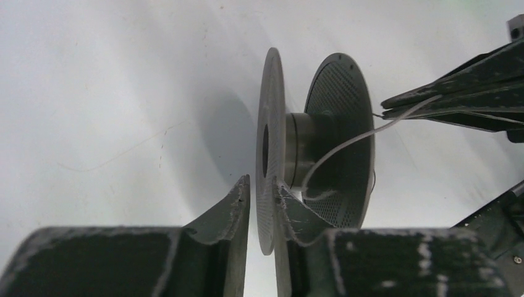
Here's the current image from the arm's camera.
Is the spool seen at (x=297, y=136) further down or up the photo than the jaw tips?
up
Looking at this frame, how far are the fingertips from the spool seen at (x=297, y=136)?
roughly 0.103 meters
